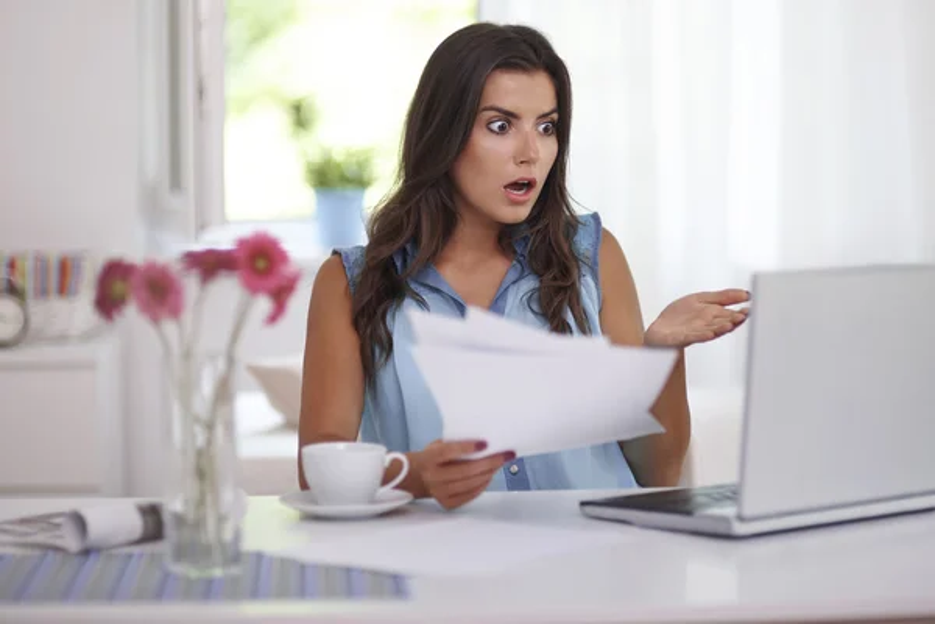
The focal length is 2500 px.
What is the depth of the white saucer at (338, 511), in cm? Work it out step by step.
Edge pixels: (282, 503), (412, 501)
Actual size ≈ 13.3 cm
Size in pixels = √((412 − 282)² + (503 − 501)²) = 130 px
Depth = focal length × actual size / size in pixels = 2500 × 13.3 / 130 = 255.8 cm
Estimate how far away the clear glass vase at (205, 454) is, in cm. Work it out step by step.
Edge pixels: (218, 356), (199, 578)
Actual size ≈ 19.9 cm
Size in pixels = √((218 − 199)² + (578 − 356)²) = 223 px
Depth = focal length × actual size / size in pixels = 2500 × 19.9 / 223 = 223.1 cm
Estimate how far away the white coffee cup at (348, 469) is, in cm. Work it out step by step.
Edge pixels: (302, 470), (408, 470)
Actual size ≈ 10.9 cm
Size in pixels = 408 − 302 = 106 px
Depth = focal length × actual size / size in pixels = 2500 × 10.9 / 106 = 257.1 cm
